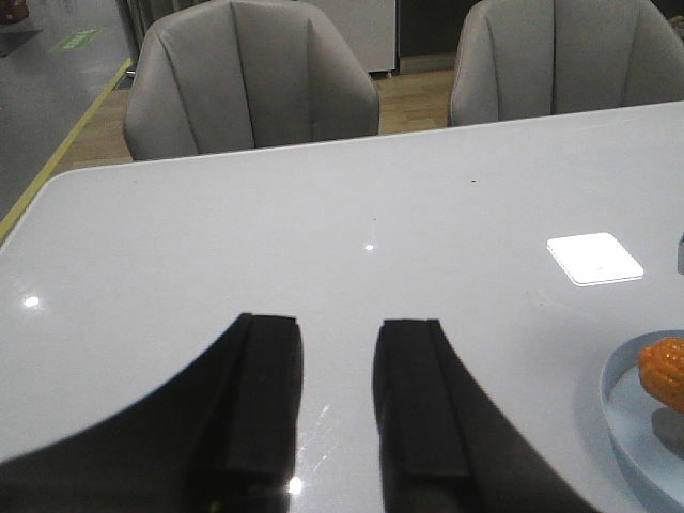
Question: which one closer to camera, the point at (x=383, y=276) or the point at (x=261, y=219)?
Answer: the point at (x=383, y=276)

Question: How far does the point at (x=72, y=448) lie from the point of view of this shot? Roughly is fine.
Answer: 7 cm

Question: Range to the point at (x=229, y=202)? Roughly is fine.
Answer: 72 cm

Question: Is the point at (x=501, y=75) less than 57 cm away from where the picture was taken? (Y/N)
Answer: N

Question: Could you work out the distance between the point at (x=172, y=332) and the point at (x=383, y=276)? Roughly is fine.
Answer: 22 cm

